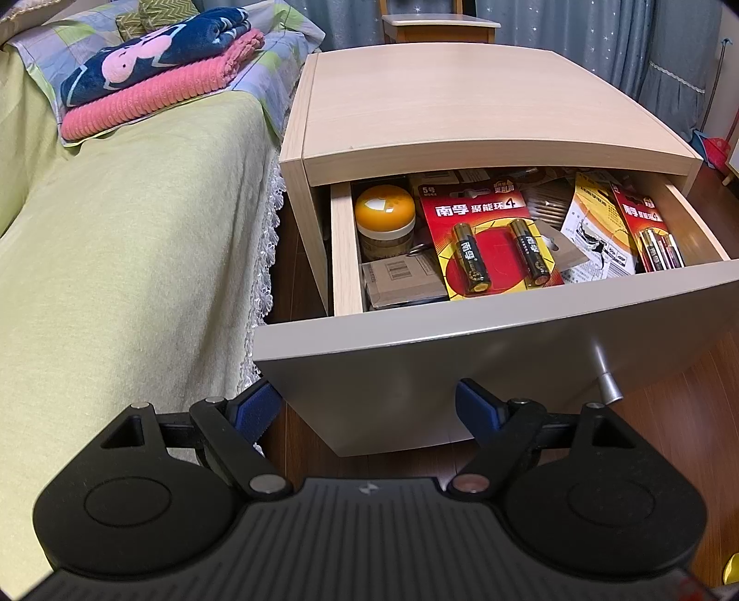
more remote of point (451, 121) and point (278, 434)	point (278, 434)
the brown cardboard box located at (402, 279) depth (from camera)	22.1 centimetres
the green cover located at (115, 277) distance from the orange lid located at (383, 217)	25.5 centimetres
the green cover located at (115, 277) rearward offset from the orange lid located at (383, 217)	3.5 centimetres
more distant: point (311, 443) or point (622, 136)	point (311, 443)
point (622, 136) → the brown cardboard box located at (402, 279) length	23.3 centimetres
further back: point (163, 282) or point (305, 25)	point (305, 25)
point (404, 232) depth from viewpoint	23.2 centimetres
